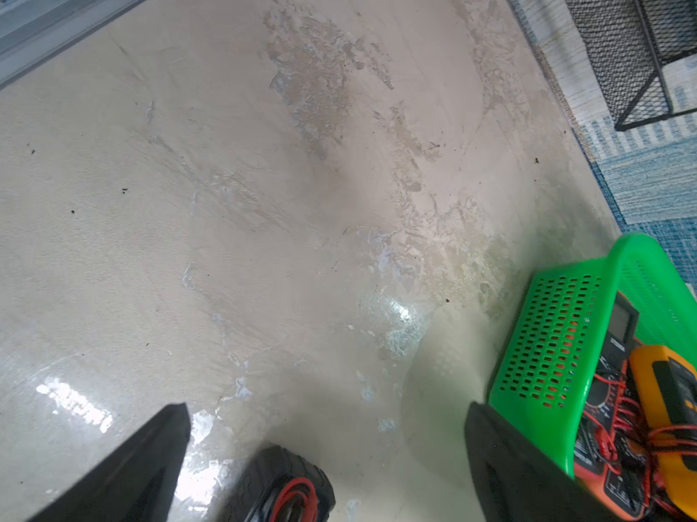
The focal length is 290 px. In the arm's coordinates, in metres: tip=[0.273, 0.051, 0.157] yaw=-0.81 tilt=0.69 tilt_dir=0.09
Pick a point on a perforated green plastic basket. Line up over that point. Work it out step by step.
Perforated green plastic basket: at (541, 383)
Spot straight below the gripper: (243, 335)
Gap right in the picture ≈ 0.262 m
Gap up in the picture ≈ -0.054 m
Picture right, in the arm's axes = (cos(yaw), sin(yaw)) = (cos(-0.81), sin(-0.81)) = (0.689, -0.724)
Picture up, in the arm's axes = (-sin(yaw), cos(yaw)) = (0.724, 0.689)
Move = gap right · picture right + gap up · picture up = 0.262 · (0.689, -0.724) + (-0.054) · (0.724, 0.689) = (0.141, -0.227) m
Goal = tip + move = (0.273, 0.051) + (0.141, -0.227) = (0.414, -0.176) m
Length of the move = √(0.141² + (-0.227)²) = 0.267 m
Lined up already (within 0.02 m)? 0.267 ≥ 0.02, so no
